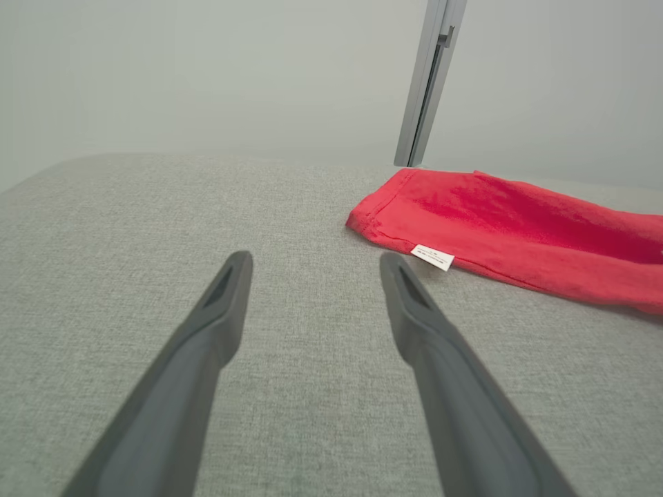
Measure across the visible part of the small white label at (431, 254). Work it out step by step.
True span ≈ 2.7 cm
Edges: (416, 247), (450, 264)
Span in the image = √((450 − 416)² + (264 − 247)²) = 38 px
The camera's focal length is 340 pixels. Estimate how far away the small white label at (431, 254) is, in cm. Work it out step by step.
Distance from the camera = focal length × true span ÷ span in the image = 340 × 2.7 ÷ 38 = 24.2 cm
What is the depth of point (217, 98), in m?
0.665
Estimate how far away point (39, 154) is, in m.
0.757
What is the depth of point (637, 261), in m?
0.241
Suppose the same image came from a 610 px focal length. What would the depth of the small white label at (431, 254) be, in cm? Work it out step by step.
Distance from the camera = focal length × true span ÷ span in the image = 610 × 2.7 ÷ 38 = 43.3 cm
